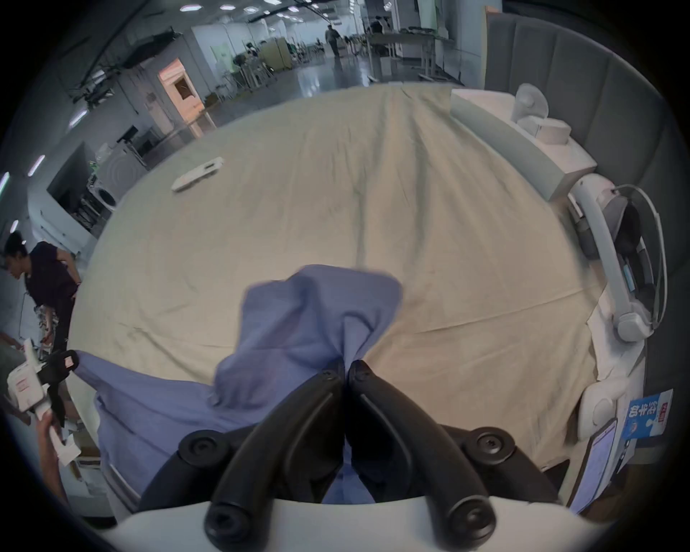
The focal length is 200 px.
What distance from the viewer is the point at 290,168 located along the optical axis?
303mm

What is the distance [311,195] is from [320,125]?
0.240m

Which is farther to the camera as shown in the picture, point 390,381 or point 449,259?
point 449,259

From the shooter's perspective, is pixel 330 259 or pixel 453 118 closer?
pixel 330 259

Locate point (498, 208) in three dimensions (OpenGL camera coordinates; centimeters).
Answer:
(19.8, 8.7, -20.5)

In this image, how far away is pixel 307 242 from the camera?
22.9 cm

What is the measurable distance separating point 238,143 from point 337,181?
14.75 inches

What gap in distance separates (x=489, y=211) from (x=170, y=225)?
21.77 inches

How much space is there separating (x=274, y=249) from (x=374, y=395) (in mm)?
205

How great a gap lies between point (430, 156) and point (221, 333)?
36.9 centimetres

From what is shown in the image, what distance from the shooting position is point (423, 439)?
46mm

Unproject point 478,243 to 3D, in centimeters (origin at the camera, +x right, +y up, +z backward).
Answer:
(14.7, 3.6, -19.2)

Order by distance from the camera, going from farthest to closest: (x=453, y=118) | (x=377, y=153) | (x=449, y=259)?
1. (x=453, y=118)
2. (x=377, y=153)
3. (x=449, y=259)

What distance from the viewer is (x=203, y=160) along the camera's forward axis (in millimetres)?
430

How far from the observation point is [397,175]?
25.2 centimetres

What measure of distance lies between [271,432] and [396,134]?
0.410m

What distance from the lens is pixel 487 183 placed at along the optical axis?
22.4 cm

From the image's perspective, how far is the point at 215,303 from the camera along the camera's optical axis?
0.710 feet

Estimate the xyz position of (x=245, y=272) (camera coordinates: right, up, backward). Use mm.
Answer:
(-118, 5, -227)

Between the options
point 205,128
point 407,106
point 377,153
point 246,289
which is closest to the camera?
point 246,289

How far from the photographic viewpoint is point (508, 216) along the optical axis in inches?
7.79

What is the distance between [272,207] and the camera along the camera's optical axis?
0.875ft

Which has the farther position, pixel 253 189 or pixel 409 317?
pixel 253 189
